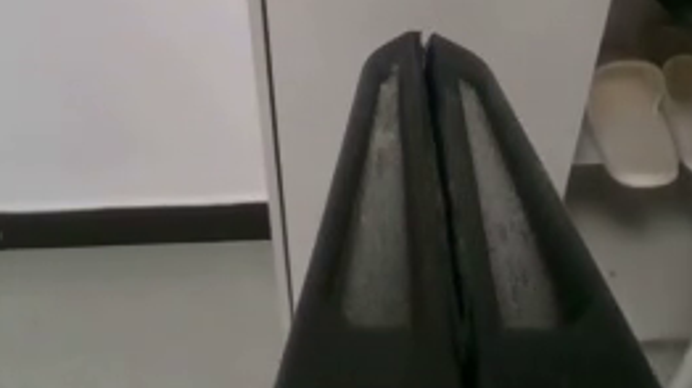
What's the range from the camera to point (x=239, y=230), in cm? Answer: 113.6cm
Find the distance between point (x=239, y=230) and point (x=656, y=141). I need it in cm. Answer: 55.0cm
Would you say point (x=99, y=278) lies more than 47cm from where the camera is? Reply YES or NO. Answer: YES
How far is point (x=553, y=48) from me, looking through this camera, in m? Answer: 0.602m
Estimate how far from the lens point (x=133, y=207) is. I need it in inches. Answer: 43.1in
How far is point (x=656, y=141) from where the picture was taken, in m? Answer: 0.799m
